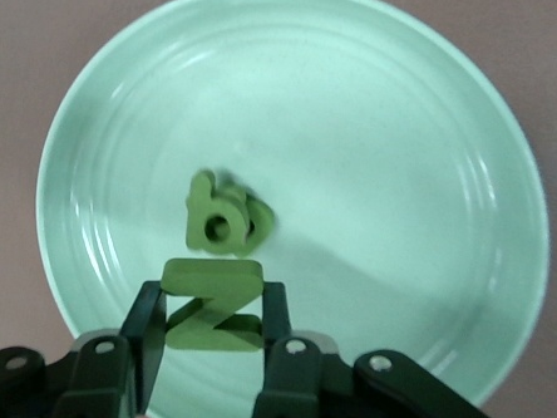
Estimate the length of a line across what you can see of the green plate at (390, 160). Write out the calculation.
Real size ≈ 18.8 cm
Edge pixels: (50, 133), (545, 218)
Apparent size = √((545 - 50)² + (218 - 133)²) = 502 px
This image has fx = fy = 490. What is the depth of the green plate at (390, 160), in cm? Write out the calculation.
Distance = focal length · real size / apparent size = 490 · 18.8 / 502 = 18.4 cm
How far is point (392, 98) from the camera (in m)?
0.189
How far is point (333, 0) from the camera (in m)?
0.168
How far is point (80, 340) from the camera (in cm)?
12.8
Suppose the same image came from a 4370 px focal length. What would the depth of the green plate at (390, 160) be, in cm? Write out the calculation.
Distance = focal length · real size / apparent size = 4370 · 18.8 / 502 = 163.7 cm
